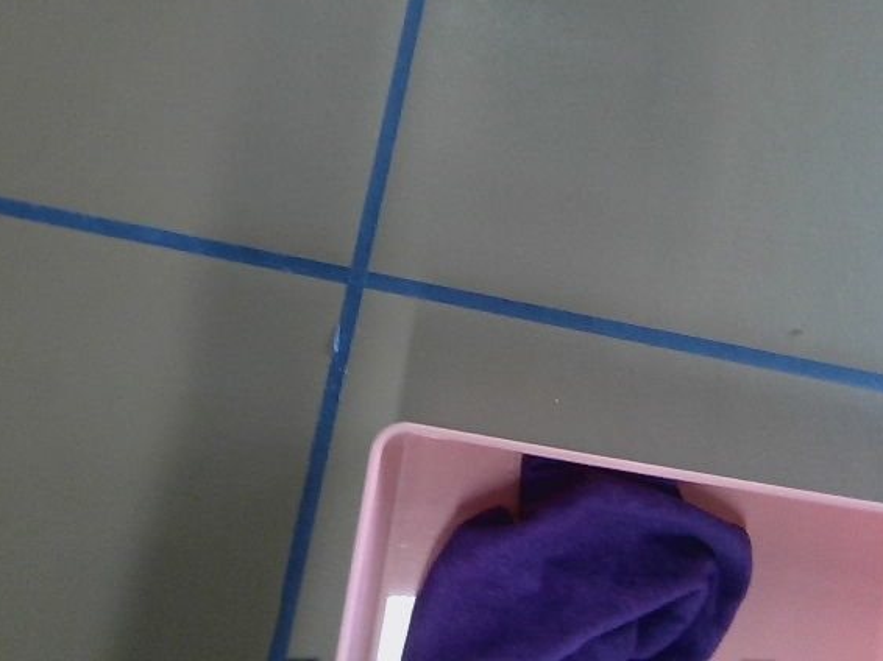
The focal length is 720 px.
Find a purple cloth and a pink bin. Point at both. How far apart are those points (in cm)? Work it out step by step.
Purple cloth: pixel (607, 571), depth ≈ 38.9 cm
Pink bin: pixel (857, 582), depth ≈ 41.7 cm
Gap in the image plane ≈ 15.2 cm
Depth gap = 41.7 − 38.9 = 2.8 cm
Total distance = √(gap in the image plane² + depth gap²) = √(15.2² + 2.8²) = 15.5 cm
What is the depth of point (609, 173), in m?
0.442
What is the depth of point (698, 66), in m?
0.451
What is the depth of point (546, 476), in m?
0.402
